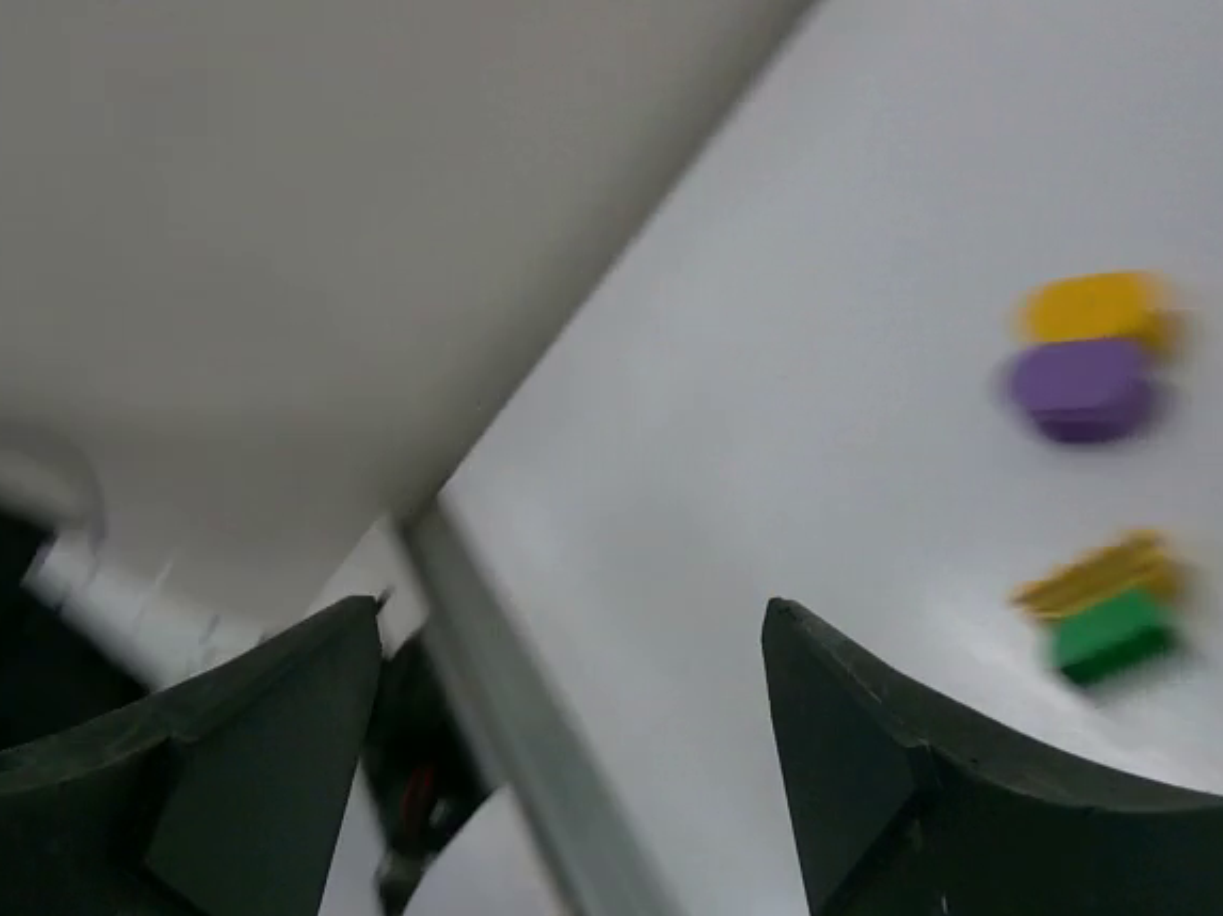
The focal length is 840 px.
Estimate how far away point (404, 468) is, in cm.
88.1
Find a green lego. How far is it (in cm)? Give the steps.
Pixel: (1121, 630)
Endpoints: (1096, 605), (1123, 670)
Span in pixels = sqrt((1123 - 1096)^2 + (670 - 605)^2) = 70 px
True span ≈ 3.0 cm
Distance from the camera = focal length * true span / span in pixels = 840 * 3.0 / 70 = 36.0 cm
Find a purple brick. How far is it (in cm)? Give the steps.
Pixel: (1083, 393)
Endpoints: (1076, 343), (1086, 443)
Span in pixels = sqrt((1086 - 1076)^2 + (443 - 343)^2) = 100 px
True span ≈ 4.9 cm
Distance from the camera = focal length * true span / span in pixels = 840 * 4.9 / 100 = 41.2 cm
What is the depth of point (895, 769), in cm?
8.3
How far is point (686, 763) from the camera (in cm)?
49.1
